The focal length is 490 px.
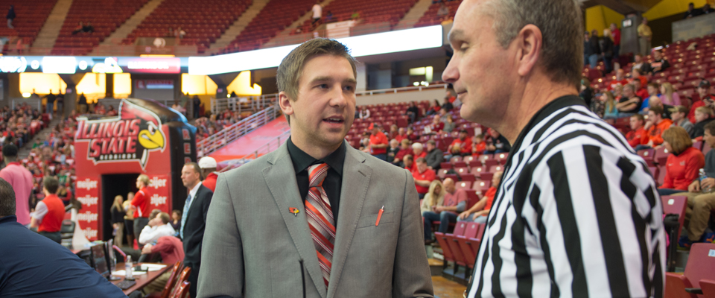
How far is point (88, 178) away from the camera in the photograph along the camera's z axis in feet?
32.9

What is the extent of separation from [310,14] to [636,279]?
2456cm

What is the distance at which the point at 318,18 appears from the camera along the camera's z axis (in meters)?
22.0

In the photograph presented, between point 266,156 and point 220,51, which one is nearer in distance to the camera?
point 266,156

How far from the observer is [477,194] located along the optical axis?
7367mm

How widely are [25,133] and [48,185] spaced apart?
17650 mm

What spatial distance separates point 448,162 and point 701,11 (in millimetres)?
9314

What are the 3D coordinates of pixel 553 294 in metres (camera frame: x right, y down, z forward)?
(0.28, 0.20, 0.69)

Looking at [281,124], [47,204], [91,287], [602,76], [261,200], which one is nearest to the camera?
[261,200]

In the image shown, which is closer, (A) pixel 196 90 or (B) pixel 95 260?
(B) pixel 95 260

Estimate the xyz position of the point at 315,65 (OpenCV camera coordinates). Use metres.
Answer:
(-0.13, -0.25, 1.45)

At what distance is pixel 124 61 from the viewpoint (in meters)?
21.5

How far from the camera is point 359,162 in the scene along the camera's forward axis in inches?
59.6

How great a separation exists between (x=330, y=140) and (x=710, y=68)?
34.5 ft

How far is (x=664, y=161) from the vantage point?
18.9 ft

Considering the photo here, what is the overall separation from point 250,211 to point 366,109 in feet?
51.0

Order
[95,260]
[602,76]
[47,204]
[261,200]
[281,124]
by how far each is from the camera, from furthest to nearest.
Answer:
[281,124] → [602,76] → [47,204] → [95,260] → [261,200]

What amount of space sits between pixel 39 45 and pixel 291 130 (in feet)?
86.7

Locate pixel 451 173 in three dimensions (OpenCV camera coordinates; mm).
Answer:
(1676, 431, 8688)

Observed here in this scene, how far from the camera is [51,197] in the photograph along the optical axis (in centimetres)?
572

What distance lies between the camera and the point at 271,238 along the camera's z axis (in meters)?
1.34

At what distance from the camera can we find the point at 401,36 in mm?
18328

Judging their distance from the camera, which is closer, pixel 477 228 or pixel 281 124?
pixel 477 228
